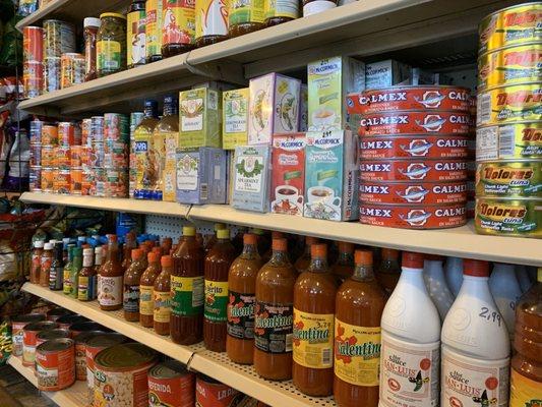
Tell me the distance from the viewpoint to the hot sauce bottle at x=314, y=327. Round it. approximately 0.90 meters
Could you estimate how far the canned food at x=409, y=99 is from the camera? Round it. approximately 0.76 meters
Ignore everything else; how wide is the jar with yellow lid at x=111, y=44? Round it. approximately 0.07 meters
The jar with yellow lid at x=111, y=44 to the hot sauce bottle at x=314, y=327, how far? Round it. approximately 0.87 meters
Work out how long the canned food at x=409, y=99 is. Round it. approximately 0.17 meters
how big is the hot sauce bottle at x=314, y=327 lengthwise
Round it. approximately 0.25 meters
